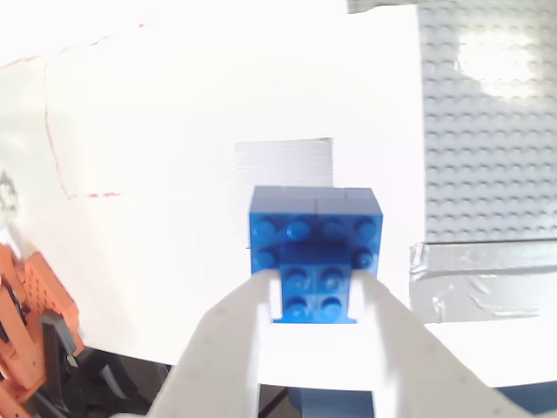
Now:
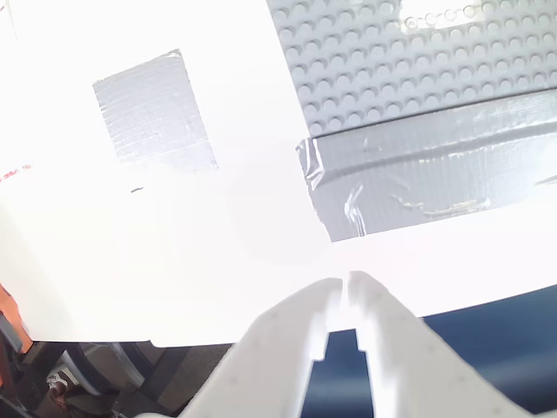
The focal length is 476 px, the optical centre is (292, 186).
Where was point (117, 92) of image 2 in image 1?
[257, 159]
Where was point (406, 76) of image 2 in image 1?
[514, 210]
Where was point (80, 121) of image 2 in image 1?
[209, 172]
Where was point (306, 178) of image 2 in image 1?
[411, 271]
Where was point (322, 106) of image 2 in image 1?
[442, 220]
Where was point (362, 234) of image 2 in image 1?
[439, 321]
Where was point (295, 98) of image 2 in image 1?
[422, 209]
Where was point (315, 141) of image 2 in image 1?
[428, 246]
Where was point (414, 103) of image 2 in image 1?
[513, 232]
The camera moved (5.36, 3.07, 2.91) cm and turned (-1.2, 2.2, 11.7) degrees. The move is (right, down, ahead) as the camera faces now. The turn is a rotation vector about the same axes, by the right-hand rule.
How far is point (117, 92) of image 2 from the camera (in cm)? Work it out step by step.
In image 1: (257, 159)
Lens distortion: too large to triangulate
Estimated depth ≈ 20.6 cm
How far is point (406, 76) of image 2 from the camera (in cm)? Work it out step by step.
In image 1: (514, 210)
Lens distortion: too large to triangulate
Estimated depth ≈ 18.1 cm
